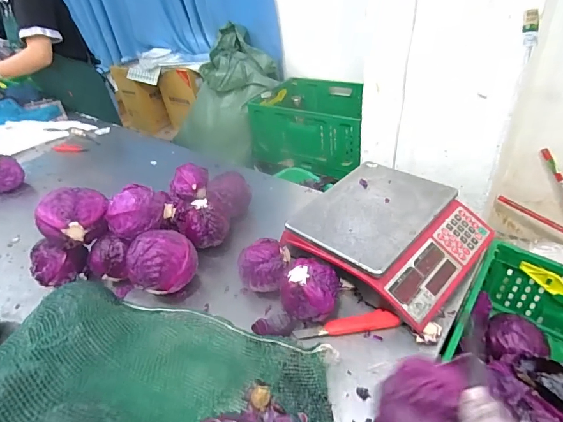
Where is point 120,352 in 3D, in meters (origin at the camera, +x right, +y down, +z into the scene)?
(-0.246, 0.216, 0.542)

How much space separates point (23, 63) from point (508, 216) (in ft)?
7.373

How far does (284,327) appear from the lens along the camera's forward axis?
63.6cm

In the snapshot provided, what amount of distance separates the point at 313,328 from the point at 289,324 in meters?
0.044

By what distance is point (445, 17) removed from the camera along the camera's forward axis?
99.2cm

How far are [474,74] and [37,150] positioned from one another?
1557 mm

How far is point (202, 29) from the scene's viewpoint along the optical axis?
2044 millimetres

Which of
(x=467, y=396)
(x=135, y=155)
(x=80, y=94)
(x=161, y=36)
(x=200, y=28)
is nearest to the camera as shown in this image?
(x=467, y=396)

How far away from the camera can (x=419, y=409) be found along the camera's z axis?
1.299 ft

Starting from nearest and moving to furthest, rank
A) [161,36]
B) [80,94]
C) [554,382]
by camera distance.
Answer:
[554,382] → [80,94] → [161,36]

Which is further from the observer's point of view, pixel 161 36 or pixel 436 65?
pixel 161 36

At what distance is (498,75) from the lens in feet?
3.306

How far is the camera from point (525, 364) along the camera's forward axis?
0.662 metres

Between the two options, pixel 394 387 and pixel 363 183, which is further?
pixel 363 183

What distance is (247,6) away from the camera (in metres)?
1.866

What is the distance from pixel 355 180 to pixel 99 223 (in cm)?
55.1

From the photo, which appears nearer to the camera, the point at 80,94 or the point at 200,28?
the point at 80,94

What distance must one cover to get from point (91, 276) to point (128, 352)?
0.301m

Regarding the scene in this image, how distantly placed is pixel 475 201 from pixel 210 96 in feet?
4.348

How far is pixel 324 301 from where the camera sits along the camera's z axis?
0.598 meters

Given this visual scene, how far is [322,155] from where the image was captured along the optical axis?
61.67 inches

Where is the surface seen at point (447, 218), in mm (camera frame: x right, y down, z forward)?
(332, 15, 710)

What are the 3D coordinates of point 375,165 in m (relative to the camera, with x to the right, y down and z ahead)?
(0.221, -0.108, 0.842)
